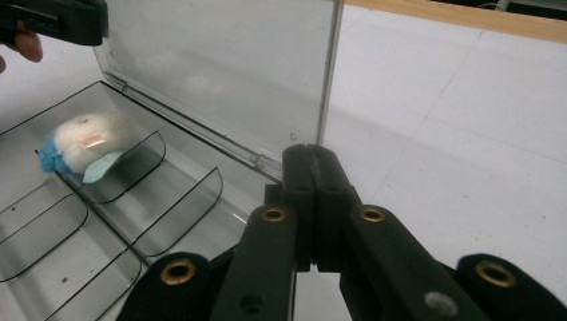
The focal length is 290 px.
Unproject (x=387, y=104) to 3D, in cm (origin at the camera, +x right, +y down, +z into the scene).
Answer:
(8.1, -4.3, 22.7)

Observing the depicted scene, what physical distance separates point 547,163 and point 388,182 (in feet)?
0.320

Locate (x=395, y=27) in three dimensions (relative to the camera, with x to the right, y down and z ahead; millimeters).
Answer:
(119, -141, 308)

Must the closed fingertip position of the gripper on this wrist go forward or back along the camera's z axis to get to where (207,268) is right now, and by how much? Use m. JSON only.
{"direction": "back", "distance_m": 0.056}

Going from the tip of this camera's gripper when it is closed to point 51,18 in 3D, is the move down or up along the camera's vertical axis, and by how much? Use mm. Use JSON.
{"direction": "up", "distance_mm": 90}

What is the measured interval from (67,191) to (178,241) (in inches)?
3.86

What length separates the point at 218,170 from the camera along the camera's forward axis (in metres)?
0.197

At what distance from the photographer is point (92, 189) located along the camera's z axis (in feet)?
0.649

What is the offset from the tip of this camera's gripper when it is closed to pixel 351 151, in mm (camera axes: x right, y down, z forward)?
(38, -12, 86)

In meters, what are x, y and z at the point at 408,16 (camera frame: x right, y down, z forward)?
(0.140, -0.160, 0.322)

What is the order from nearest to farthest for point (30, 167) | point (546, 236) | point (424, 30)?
1. point (546, 236)
2. point (30, 167)
3. point (424, 30)

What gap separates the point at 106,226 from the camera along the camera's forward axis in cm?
17.8

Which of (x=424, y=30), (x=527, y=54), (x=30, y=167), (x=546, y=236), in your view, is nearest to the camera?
(x=546, y=236)

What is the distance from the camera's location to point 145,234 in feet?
0.562

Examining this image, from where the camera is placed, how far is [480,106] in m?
0.215

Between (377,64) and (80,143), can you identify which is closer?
(80,143)

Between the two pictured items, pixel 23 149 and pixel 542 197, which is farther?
pixel 23 149

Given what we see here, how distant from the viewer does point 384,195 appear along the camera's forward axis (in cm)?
17.3

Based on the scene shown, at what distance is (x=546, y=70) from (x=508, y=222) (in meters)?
0.163

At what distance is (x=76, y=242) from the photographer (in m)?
0.172

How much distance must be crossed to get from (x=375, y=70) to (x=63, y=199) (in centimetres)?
26.2

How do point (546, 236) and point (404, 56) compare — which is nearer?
point (546, 236)

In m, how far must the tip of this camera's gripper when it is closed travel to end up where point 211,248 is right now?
0.080

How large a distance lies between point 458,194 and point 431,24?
0.218m

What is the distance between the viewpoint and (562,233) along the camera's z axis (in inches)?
5.83

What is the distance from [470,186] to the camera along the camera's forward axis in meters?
0.171

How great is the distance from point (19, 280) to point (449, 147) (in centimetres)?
26.9
